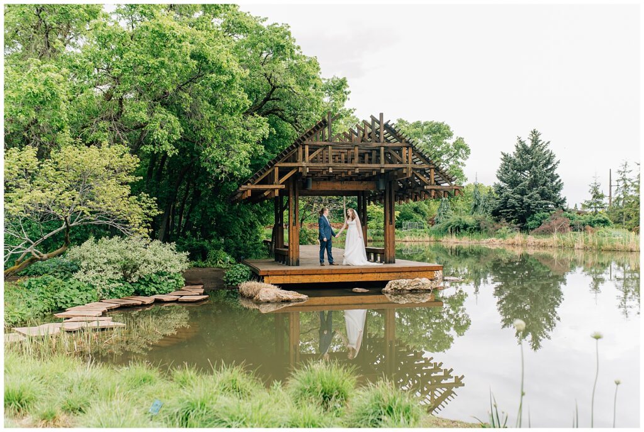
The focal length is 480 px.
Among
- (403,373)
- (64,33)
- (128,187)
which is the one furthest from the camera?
(64,33)

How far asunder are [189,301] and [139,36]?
6.77 m

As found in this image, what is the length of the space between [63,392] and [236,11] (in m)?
14.8

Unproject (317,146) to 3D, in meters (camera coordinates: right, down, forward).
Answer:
(-0.11, -1.92, 13.10)

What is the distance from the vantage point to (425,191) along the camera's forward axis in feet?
47.3

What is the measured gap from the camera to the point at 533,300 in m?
11.8

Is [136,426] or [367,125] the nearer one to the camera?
[136,426]

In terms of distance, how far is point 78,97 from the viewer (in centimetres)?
1162

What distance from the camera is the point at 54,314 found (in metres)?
9.20

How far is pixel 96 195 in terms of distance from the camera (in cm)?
1067

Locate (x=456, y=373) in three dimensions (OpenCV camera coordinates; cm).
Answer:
(178, 207, 628)

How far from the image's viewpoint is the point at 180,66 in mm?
12102

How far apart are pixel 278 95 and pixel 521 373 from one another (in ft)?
44.1

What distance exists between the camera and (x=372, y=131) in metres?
13.4

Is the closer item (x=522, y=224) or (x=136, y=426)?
(x=136, y=426)

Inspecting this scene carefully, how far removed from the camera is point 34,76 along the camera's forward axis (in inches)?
380

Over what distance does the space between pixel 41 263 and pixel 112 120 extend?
14.0ft

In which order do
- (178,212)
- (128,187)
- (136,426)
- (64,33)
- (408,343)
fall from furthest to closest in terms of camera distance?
(178,212)
(64,33)
(128,187)
(408,343)
(136,426)

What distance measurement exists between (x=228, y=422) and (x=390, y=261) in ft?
35.3

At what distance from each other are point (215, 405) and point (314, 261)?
36.5 ft

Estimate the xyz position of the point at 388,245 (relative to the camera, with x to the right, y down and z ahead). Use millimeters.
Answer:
(2050, 905, 14570)

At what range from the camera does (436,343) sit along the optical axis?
7828mm

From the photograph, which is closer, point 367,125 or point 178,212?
point 367,125
